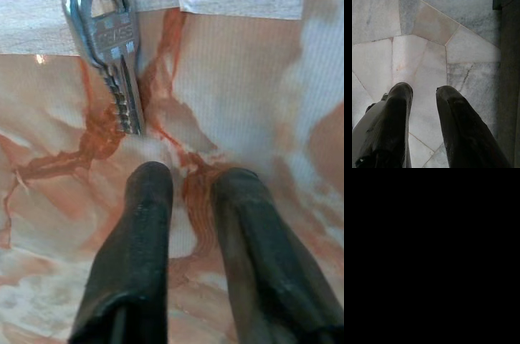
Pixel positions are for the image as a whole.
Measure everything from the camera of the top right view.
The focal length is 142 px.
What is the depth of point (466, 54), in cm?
64.9
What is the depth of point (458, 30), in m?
0.640
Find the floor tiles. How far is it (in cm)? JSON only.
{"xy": [367, 62], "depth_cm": 63.0}
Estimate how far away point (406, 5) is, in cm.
62.2
